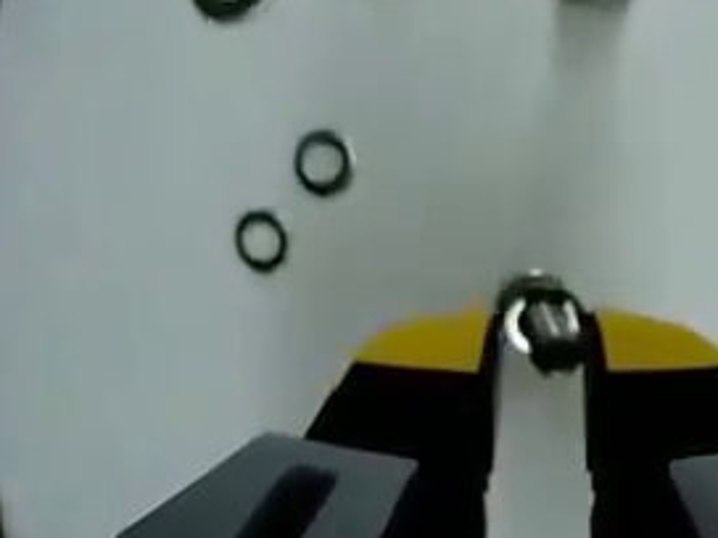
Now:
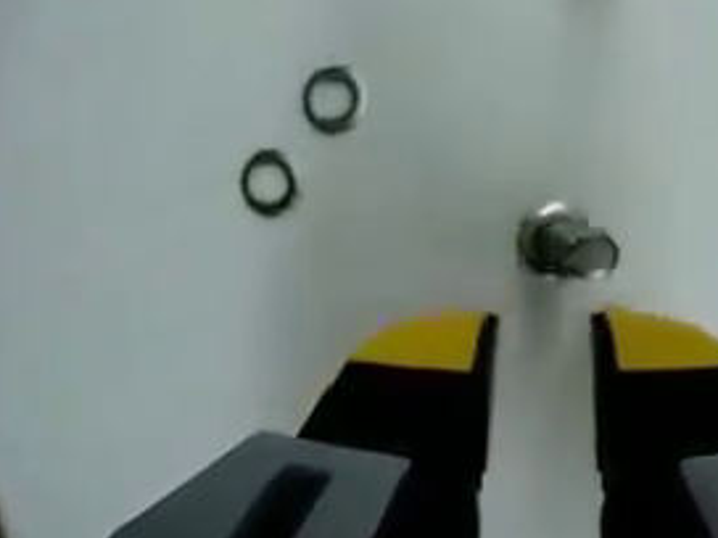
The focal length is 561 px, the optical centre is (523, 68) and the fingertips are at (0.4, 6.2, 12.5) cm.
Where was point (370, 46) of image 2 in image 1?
[362, 105]
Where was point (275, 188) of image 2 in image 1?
[268, 245]
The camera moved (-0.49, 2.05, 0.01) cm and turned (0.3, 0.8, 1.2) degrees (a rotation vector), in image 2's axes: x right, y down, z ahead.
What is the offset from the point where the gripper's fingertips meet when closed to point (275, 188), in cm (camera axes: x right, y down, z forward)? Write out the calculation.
Same point in image 1: (268, 245)
Lens distortion: too large to triangulate
Estimated depth ≈ 14.6 cm
Right of the camera ≈ -7.0 cm
Down from the camera ≈ 3.4 cm
From the fingertips = (right, down, depth) - fingertips = (-7.0, 3.4, 14.6) - (0.4, 6.2, 12.5) = (-7.4, -2.8, 2.1) cm
Between the fingers? no
